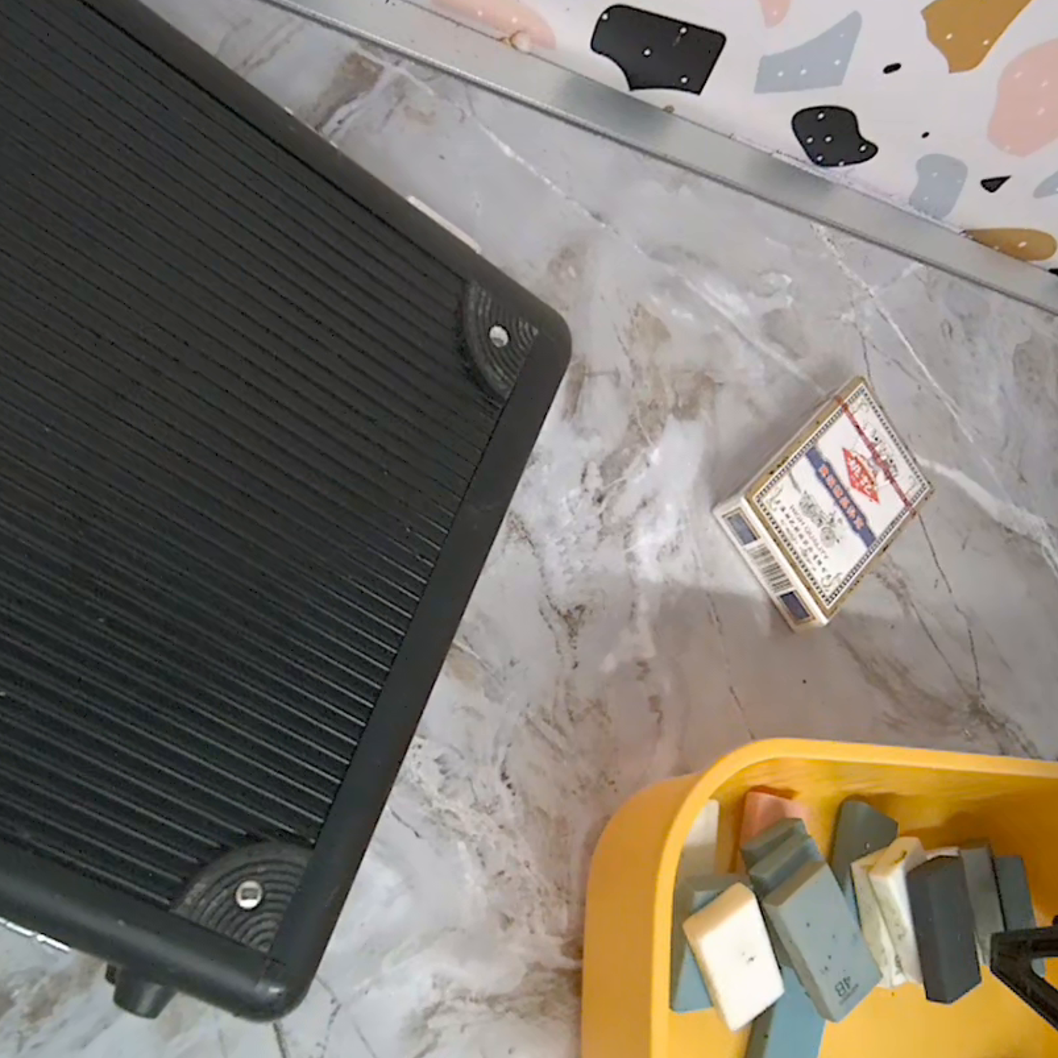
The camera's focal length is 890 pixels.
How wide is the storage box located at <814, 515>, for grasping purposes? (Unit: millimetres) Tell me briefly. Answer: Around 57 mm across.
